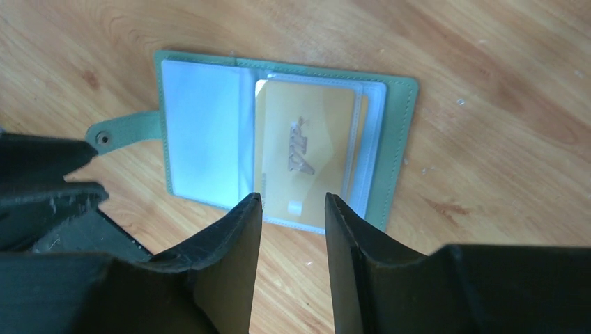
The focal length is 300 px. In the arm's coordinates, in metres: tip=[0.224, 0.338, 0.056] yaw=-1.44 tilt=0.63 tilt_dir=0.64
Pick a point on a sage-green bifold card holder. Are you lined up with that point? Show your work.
Sage-green bifold card holder: pixel (288, 131)
Where the gripper would land, going straight down: (304, 174)
Offset right in the image ≈ -0.010 m
Offset up in the image ≈ 0.026 m
Image right, in the arm's axes = (cos(yaw), sin(yaw)) = (cos(-1.44), sin(-1.44)) = (0.130, -0.991)
Image up, in the arm's axes = (-sin(yaw), cos(yaw)) = (0.991, 0.130)
Move = offset right * image right + offset up * image up = -0.010 * (0.130, -0.991) + 0.026 * (0.991, 0.130) = (0.024, 0.013) m
New position = tip + move = (0.224, 0.338) + (0.024, 0.013) = (0.248, 0.351) m
Distance to move = sqrt(0.024^2 + 0.013^2) = 0.027 m
Lined up (within 0.02 m)? 0.027 >= 0.02, so no
